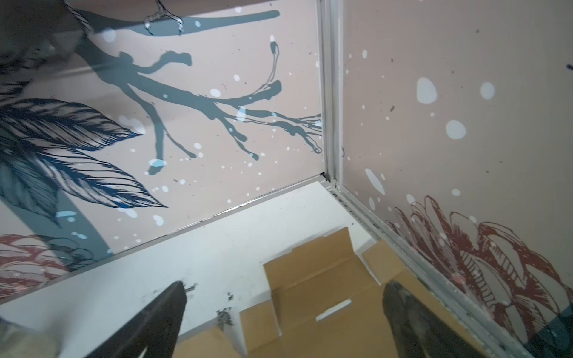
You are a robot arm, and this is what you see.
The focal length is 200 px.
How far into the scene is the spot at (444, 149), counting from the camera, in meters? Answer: 0.275m
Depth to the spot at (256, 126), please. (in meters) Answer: 0.466m
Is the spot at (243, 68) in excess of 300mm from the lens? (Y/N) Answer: Y
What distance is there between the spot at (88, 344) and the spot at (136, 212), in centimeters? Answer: 22.2cm
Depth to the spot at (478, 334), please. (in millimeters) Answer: 284mm
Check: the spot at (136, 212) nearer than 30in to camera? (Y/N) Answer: Y
